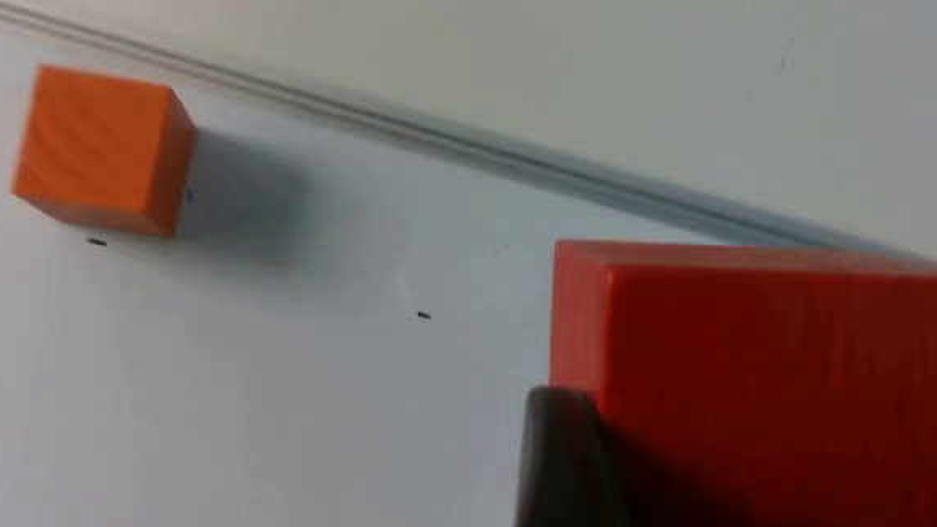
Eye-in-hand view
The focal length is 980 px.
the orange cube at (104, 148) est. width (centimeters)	6.6
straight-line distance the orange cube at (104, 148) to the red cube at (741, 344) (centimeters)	29.6
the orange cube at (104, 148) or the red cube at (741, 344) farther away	orange cube
